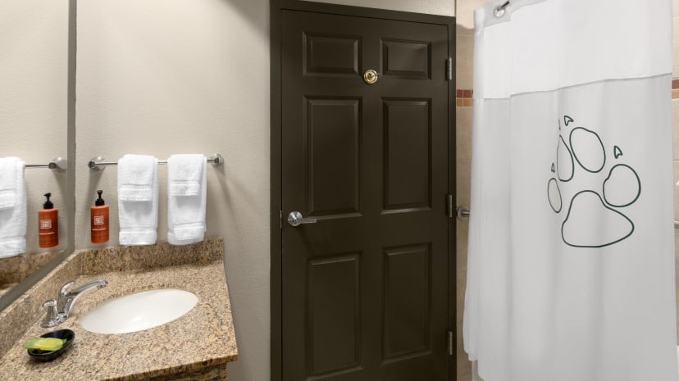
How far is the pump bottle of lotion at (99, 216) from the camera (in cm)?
164.7
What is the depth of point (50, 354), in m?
1.072
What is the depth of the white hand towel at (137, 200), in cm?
168.7
